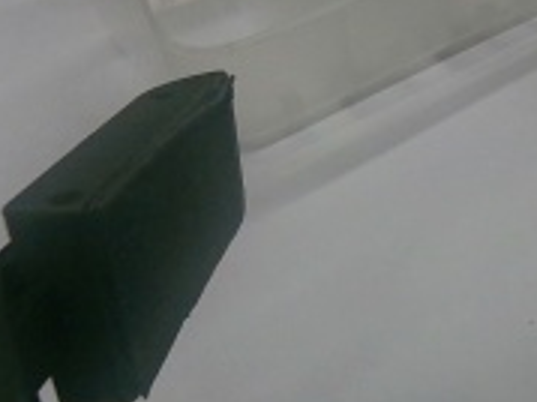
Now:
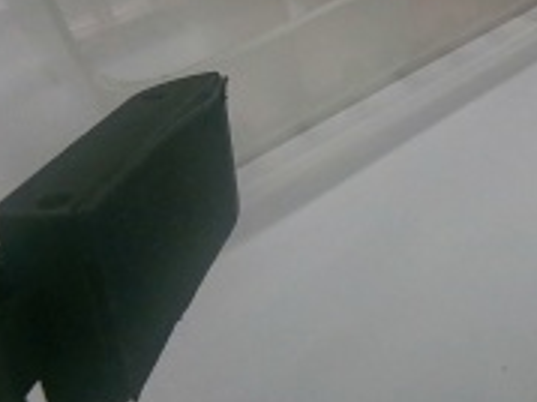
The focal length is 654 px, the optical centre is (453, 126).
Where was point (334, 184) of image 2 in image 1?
[377, 153]
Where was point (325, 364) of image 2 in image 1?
[366, 310]
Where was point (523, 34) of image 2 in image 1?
out of view
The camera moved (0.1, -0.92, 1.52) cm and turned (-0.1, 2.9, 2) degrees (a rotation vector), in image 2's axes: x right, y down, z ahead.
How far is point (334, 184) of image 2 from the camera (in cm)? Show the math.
In image 1: (377, 153)
Lens distortion: small
Corrected for the turn = (377, 153) rotated by (0.1, -2.9, -2) degrees = (344, 155)
Disparity in y = 155 - 184 = -29 px
Pixels from centre = 155 - 126 = 29 px
Depth = (focal length × move down - pixels from centre × move ahead) / disparity = (654 × (-0.92) - 29 × 1.52) / (-29) = (-601.68 - 44.08) / (-29) = -645.76 / (-29) = 22.3 cm
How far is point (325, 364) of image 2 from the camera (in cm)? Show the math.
In image 1: (366, 310)
Lens distortion: small
Corrected for the turn = (366, 310) rotated by (0.1, -2.9, -2) degrees = (339, 314)
Disparity in y = 314 - 364 = -50 px
Pixels from centre = 314 - 126 = 188 px
Depth = (focal length × move down - pixels from centre × move ahead) / disparity = (654 × (-0.92) - 188 × 1.52) / (-50) = (-601.68 - 285.76) / (-50) = -887.44 / (-50) = 17.7 cm
